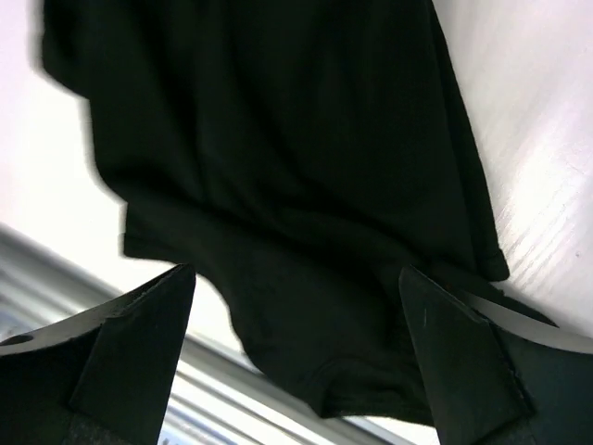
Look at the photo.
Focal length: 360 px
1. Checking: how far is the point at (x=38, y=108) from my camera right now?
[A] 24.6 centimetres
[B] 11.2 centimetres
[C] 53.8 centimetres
A
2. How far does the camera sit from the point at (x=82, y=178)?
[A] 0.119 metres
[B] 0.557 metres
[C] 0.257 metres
C
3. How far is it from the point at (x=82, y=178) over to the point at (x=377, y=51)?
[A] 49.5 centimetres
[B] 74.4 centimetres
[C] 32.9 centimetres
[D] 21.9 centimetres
D
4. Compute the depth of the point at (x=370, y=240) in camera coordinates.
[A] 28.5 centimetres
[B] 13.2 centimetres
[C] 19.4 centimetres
C
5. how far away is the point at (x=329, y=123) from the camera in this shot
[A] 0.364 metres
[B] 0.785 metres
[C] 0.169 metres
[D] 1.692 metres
C
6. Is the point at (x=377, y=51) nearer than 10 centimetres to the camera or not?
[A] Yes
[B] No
B
